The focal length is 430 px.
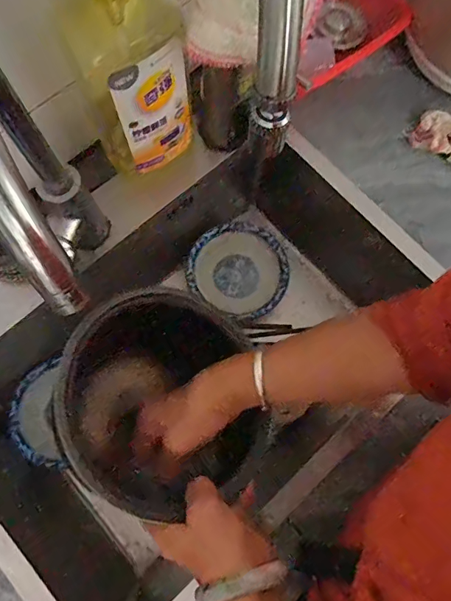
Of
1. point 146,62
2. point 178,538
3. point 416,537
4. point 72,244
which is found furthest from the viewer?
point 72,244

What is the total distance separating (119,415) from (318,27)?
0.56 m

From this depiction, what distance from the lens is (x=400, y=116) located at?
55.4 cm

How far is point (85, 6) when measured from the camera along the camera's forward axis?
41.4 centimetres

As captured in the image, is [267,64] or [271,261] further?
[271,261]

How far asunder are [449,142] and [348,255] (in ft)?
0.61

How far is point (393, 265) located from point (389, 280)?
0.099ft

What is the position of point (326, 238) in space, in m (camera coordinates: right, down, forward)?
(0.147, -0.090, 0.617)

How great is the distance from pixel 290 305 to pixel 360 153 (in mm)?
251

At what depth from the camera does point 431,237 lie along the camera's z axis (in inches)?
20.58

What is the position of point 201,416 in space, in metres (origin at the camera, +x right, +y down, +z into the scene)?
(-0.021, 0.103, 0.377)

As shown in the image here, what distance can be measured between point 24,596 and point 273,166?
1.888ft

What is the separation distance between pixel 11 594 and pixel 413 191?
2.058 ft

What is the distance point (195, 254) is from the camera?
0.66 metres

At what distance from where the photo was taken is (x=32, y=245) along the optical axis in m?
0.20

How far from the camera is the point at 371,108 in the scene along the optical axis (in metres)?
0.55

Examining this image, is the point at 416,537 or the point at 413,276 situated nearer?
the point at 416,537

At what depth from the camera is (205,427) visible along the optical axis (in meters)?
0.38

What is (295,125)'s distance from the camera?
0.54 meters

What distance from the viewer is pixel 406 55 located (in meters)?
0.55

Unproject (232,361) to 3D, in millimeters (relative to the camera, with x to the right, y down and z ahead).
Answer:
(6, 55, 383)

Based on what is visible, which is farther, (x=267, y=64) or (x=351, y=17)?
(x=351, y=17)

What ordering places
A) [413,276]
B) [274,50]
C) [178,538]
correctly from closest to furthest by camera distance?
[274,50], [178,538], [413,276]
